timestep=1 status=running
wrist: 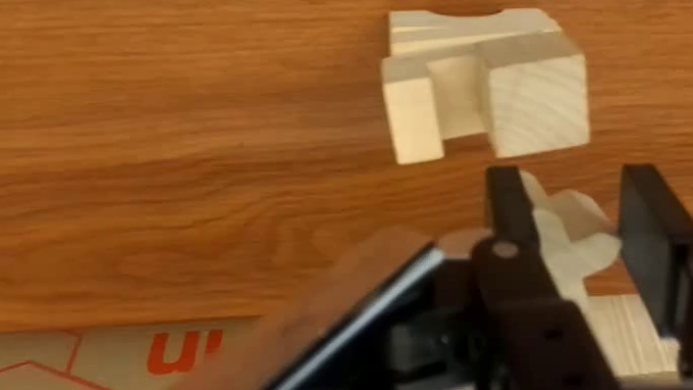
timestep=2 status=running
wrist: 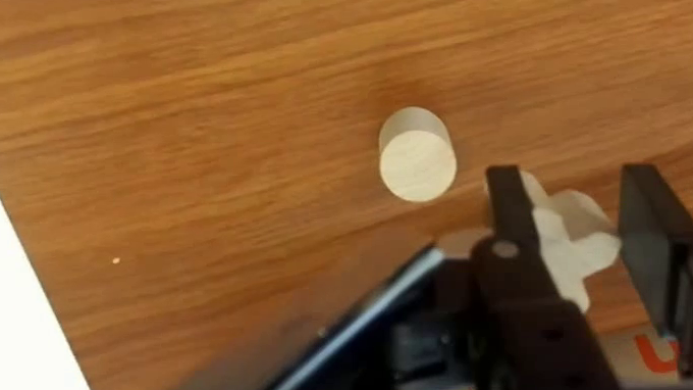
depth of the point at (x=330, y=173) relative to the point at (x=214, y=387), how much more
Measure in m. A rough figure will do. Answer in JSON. {"value_m": 0.21}
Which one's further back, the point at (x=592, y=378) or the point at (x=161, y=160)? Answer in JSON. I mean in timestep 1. {"value": "point at (x=161, y=160)"}
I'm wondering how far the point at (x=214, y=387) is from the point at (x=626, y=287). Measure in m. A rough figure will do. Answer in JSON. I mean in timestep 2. {"value_m": 0.26}
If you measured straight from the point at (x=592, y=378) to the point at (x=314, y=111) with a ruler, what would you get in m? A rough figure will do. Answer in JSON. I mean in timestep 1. {"value_m": 0.24}
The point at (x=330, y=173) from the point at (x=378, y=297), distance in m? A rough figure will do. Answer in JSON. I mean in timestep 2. {"value_m": 0.19}
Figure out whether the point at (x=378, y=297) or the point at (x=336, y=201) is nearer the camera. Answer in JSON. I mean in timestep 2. {"value": "point at (x=378, y=297)"}
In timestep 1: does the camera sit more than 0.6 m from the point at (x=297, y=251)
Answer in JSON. {"value": false}
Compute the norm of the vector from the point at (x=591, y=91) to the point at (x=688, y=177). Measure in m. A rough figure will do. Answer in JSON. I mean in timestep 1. {"value_m": 0.06}
